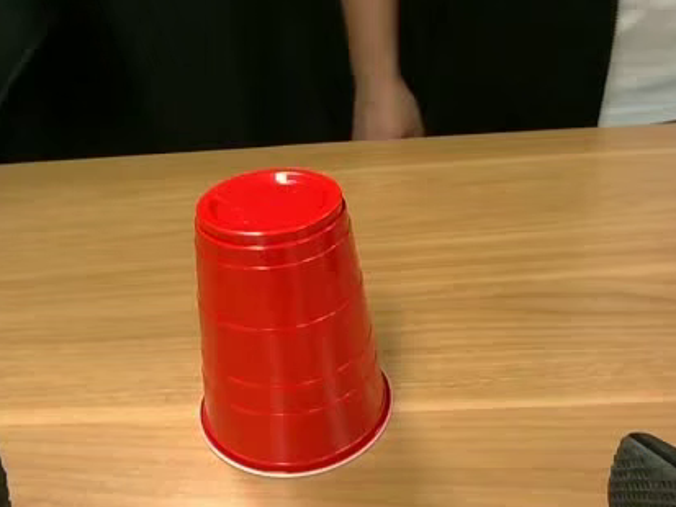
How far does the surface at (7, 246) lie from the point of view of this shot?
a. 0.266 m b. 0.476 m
b.
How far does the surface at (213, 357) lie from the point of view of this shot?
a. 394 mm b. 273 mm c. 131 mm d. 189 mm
b.
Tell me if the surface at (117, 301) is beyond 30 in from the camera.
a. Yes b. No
b.
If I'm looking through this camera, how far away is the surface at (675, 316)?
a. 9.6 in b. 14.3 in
b.
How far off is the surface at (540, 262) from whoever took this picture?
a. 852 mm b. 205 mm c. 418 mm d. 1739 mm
c.
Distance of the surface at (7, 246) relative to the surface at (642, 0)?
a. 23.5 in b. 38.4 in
a.
